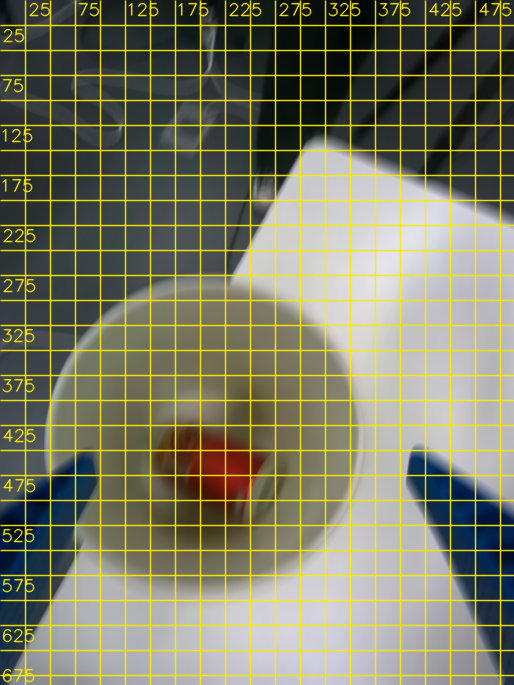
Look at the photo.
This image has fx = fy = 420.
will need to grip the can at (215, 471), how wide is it 0.06 meters
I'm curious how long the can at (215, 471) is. 0.12 meters
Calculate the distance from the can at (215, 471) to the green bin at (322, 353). 0.14 meters
